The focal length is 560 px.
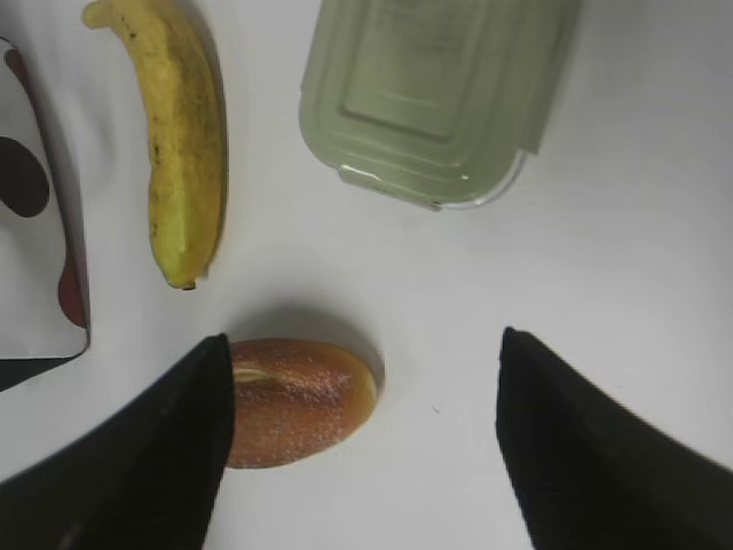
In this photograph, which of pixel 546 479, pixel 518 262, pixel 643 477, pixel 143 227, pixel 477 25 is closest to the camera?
pixel 643 477

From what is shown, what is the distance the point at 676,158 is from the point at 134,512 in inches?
10.09

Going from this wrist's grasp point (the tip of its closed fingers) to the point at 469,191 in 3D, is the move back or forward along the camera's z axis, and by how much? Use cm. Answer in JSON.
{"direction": "forward", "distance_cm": 11.4}

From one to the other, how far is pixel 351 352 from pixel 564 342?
0.358 ft

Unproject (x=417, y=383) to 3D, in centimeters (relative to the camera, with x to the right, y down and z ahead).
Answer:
(2.6, 7.0, 30.5)

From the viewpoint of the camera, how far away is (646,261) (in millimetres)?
258

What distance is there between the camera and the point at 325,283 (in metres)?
0.325

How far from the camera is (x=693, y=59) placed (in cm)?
24.8

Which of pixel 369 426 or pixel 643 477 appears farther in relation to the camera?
pixel 369 426

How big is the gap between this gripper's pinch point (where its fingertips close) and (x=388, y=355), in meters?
0.193

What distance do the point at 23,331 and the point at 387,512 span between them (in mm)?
242

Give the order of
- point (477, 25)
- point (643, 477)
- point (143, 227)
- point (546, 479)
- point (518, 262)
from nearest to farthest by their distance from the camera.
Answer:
point (643, 477)
point (546, 479)
point (477, 25)
point (518, 262)
point (143, 227)

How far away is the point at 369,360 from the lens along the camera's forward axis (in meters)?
0.316

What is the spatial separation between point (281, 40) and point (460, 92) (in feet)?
0.469

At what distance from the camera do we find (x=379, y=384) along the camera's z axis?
1.032 feet

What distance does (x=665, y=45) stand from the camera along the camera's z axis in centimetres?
25.2

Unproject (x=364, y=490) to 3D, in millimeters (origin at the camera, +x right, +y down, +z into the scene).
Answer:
(-2, 135, 321)

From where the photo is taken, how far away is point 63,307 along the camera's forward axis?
1.203 ft

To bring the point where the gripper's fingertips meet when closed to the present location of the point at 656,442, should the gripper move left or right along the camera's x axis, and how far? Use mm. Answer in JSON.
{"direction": "right", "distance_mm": 40}

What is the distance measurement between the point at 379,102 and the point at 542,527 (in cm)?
19.1

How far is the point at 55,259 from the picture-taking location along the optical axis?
14.36 inches

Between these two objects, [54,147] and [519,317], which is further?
[54,147]

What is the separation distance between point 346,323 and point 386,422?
59 millimetres

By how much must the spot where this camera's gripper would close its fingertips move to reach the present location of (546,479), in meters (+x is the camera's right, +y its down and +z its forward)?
(0.030, 0.012, -0.028)

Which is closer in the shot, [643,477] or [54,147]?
[643,477]

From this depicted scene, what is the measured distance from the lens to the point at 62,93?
0.394m

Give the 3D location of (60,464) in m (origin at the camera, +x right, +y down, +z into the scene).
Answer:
(-0.040, 0.027, 0.073)
